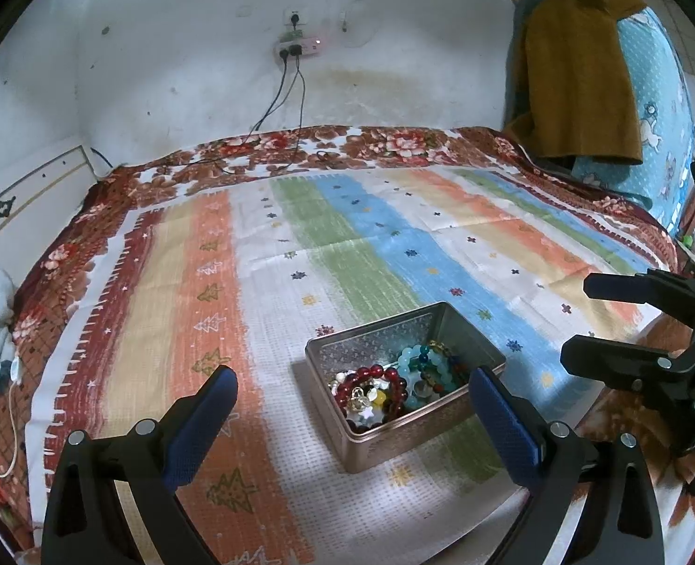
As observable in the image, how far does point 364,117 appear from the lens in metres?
1.136

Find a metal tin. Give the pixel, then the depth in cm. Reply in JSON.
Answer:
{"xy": [409, 432], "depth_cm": 17.9}

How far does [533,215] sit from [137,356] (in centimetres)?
89.8

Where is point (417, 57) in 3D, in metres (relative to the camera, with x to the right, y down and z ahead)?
(0.318, -1.055, 1.010)

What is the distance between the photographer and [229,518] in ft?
0.491

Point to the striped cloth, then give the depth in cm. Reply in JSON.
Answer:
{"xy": [264, 271], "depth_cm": 42.0}

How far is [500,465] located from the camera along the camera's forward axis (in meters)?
0.186

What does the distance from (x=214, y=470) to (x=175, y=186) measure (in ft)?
2.827

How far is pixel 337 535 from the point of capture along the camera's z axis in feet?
0.490

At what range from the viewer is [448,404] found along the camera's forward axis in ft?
0.595

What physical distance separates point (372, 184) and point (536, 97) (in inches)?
42.59

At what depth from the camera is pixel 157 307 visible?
34.5cm

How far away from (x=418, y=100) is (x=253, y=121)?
2.507ft

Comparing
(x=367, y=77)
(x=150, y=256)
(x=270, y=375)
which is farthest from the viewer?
(x=367, y=77)

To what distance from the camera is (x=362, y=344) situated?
0.826 feet

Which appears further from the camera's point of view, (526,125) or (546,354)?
(526,125)

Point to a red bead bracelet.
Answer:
(371, 378)

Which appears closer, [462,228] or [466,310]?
[466,310]

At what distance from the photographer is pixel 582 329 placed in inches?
12.12

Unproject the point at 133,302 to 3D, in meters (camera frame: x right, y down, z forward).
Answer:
(-0.328, 0.028, 0.351)
